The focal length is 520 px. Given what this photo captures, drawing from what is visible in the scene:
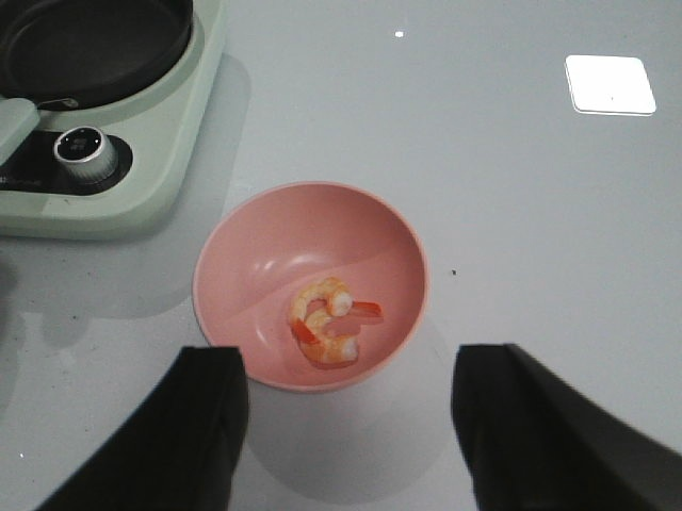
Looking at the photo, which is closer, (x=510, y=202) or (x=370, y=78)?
(x=510, y=202)

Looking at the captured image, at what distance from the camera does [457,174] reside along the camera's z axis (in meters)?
0.403

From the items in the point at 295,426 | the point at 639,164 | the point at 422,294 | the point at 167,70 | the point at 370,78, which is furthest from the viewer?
the point at 370,78

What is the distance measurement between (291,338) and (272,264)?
5.0 centimetres

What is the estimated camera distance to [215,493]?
3.37 inches

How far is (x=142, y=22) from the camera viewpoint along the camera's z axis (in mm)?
423

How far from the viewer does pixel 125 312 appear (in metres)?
0.347

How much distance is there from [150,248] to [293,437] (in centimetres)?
16.9

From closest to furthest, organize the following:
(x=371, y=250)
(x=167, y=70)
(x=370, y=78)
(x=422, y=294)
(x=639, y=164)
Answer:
(x=422, y=294) < (x=371, y=250) < (x=167, y=70) < (x=639, y=164) < (x=370, y=78)

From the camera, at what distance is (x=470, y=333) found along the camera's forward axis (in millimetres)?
334

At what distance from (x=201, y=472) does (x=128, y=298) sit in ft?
0.989

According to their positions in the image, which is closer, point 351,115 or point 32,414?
point 32,414

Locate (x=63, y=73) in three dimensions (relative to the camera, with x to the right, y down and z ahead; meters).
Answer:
(-0.209, -0.126, 0.390)

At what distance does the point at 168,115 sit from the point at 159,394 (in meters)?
0.305

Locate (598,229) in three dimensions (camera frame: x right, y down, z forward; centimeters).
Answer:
(18.0, -1.1, 37.5)

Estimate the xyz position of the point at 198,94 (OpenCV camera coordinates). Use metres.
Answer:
(-0.105, -0.108, 0.376)

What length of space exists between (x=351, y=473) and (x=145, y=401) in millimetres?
229

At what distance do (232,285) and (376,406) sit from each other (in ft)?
0.370

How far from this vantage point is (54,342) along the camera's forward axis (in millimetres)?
336

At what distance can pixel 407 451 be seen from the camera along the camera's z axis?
297 mm

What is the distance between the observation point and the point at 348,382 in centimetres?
26.1

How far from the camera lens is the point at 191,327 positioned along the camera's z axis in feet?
1.118
